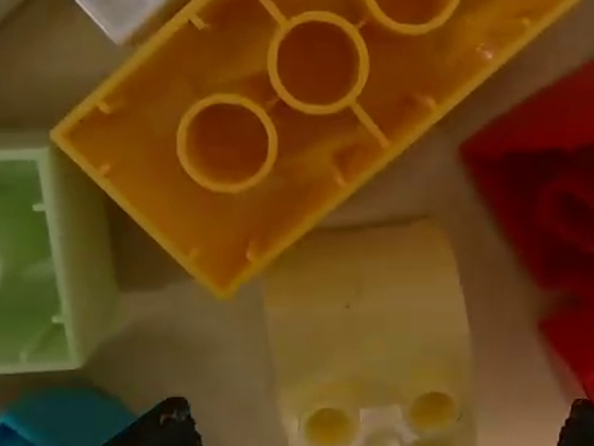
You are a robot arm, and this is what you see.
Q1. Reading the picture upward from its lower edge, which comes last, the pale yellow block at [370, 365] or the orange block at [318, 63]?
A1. the orange block

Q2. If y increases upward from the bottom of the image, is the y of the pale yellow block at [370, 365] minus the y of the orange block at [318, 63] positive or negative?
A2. negative

